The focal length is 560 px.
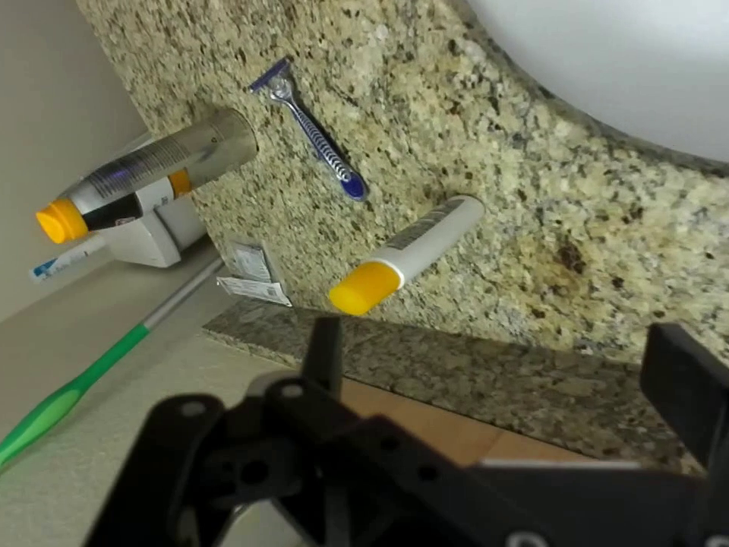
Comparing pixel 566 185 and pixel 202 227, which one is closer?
pixel 566 185

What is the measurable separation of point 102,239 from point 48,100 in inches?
16.67

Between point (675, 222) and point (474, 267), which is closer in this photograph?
point (675, 222)

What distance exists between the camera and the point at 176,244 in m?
1.233

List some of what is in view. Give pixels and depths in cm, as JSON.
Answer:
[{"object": "low-lying razor", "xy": [318, 137], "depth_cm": 44.6}, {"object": "small yellow-capped bottle", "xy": [434, 236], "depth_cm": 33.6}]

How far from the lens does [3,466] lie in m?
0.672

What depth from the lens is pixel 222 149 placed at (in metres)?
0.522

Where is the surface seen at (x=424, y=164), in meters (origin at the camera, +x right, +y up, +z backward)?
(0.042, 0.076, -0.386)

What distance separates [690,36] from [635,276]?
0.124 m

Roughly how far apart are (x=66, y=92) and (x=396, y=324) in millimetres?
1487

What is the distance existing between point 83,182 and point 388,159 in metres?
0.261

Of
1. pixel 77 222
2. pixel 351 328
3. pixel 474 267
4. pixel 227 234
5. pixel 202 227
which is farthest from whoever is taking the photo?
pixel 202 227

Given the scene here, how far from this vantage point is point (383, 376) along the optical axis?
0.453 m

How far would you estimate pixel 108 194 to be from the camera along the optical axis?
0.476m

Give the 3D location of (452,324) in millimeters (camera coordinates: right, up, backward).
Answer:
(74, -43, -462)

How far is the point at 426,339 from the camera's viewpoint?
475mm

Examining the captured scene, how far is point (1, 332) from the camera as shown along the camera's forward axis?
1.467 meters

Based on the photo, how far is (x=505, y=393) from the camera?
368mm
